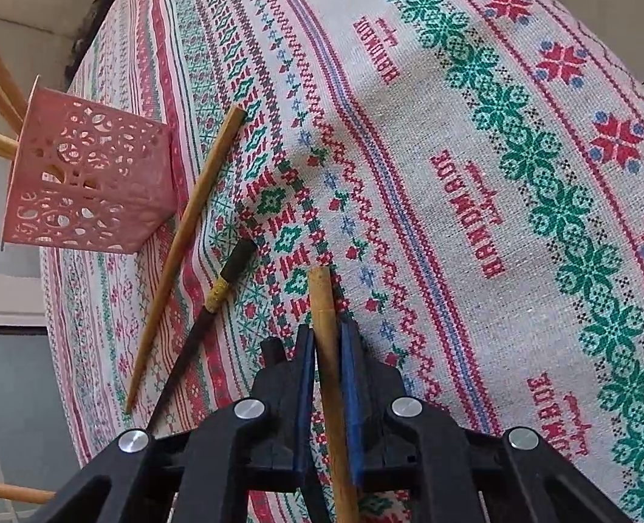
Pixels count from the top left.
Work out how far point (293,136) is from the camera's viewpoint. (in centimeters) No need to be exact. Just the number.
13
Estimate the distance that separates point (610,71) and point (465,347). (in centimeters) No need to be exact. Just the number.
9
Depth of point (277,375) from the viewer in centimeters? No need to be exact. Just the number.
9
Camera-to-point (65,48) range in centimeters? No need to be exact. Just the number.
75
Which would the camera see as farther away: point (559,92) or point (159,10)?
point (159,10)
